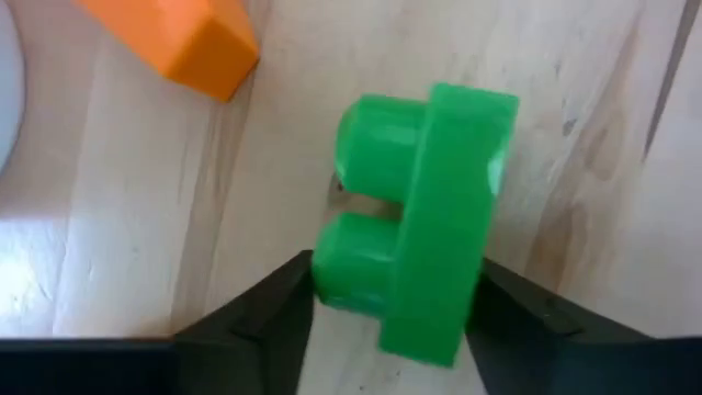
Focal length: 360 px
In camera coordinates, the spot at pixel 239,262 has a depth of 10.8 centimeters.
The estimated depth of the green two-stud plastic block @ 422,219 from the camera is 7.1 centimeters.
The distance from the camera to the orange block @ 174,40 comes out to 8.1 centimeters.
